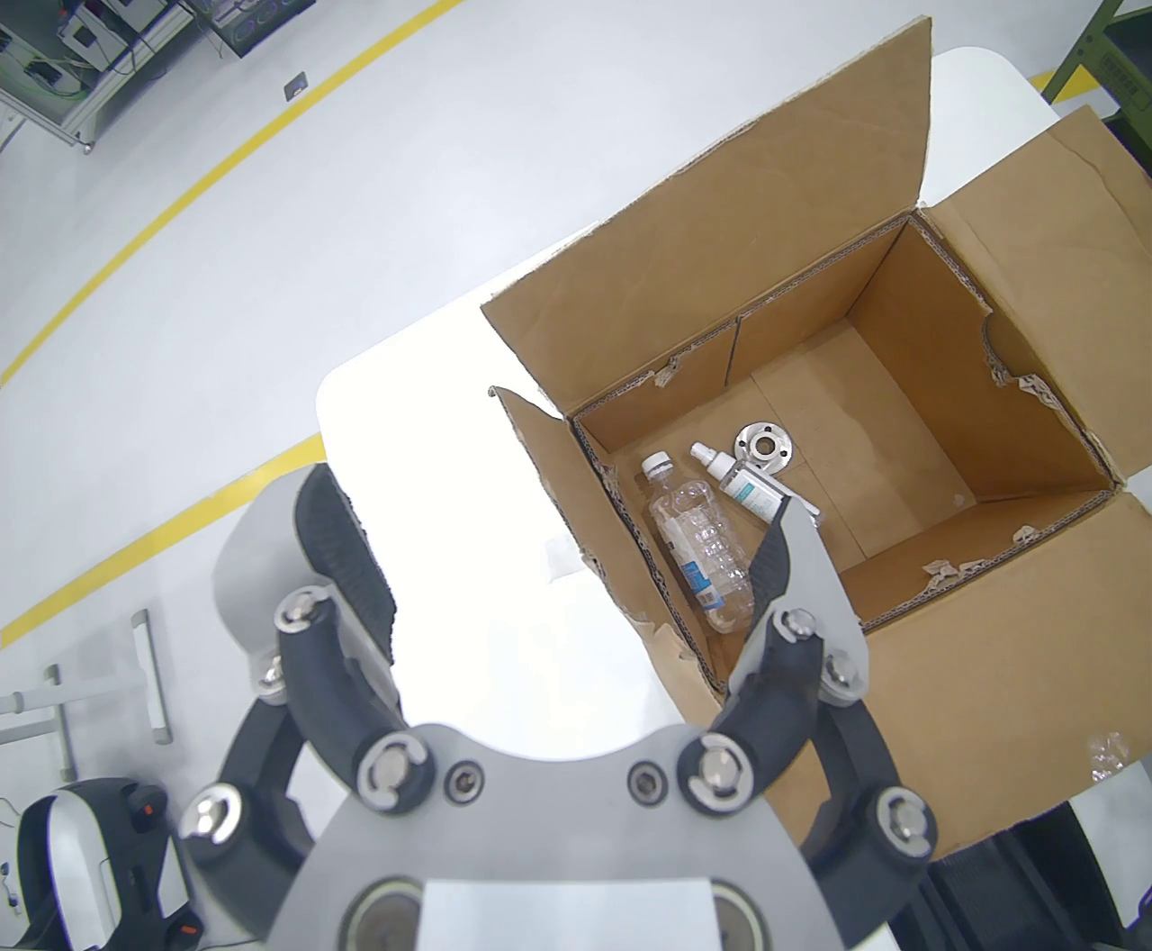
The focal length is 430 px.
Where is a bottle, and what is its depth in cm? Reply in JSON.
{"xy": [706, 549], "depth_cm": 40.6}
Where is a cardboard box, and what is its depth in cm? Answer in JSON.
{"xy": [954, 365], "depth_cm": 34.0}
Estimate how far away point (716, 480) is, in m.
0.458
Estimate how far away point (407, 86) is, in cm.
149.4
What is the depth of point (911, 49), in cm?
21.2
